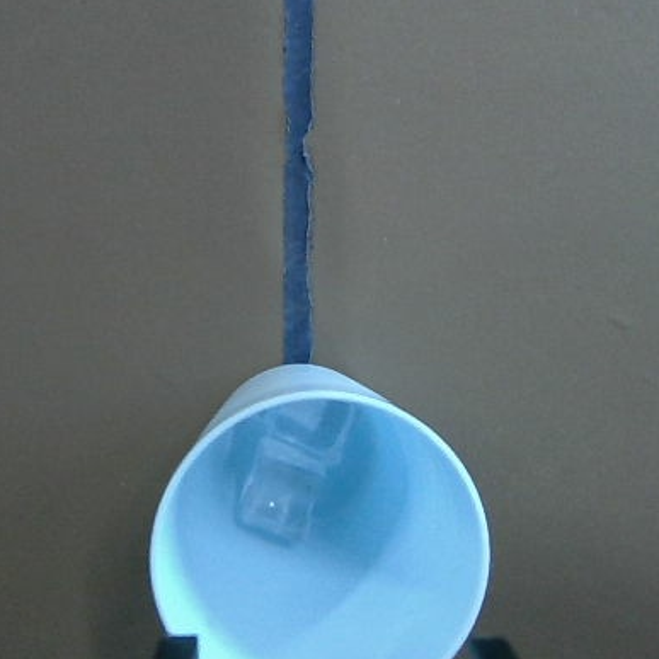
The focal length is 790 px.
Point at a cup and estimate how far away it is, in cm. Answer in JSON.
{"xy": [319, 535], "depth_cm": 25.1}
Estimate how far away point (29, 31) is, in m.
0.251
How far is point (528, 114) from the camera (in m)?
0.255
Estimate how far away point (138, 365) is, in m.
0.258
